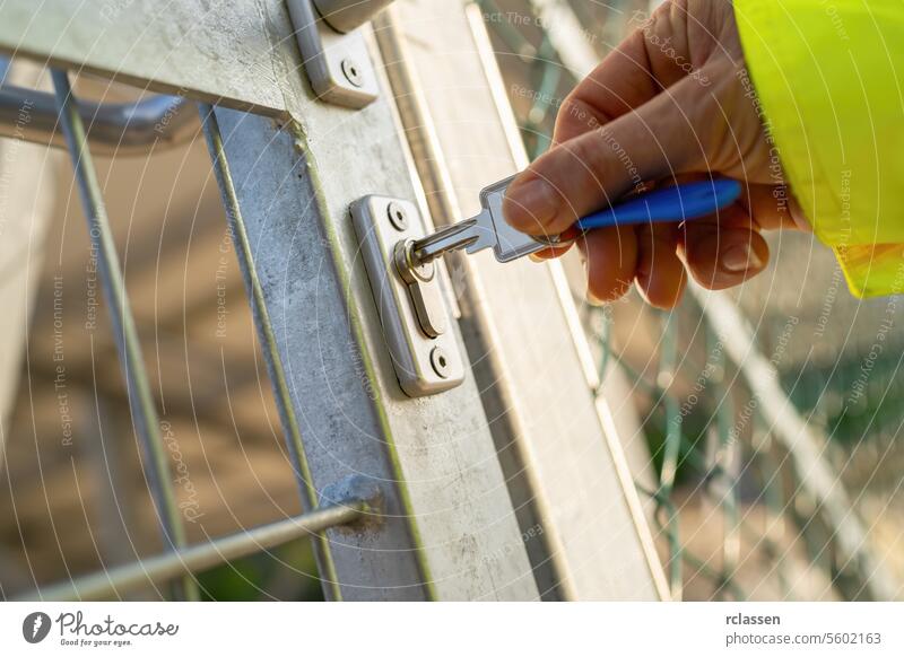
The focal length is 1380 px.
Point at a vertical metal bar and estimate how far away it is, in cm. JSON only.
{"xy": [123, 327], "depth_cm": 53.9}
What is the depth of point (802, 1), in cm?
62.8
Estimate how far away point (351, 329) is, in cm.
57.3
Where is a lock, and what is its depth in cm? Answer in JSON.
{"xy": [408, 297], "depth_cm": 59.5}
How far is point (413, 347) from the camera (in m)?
0.59
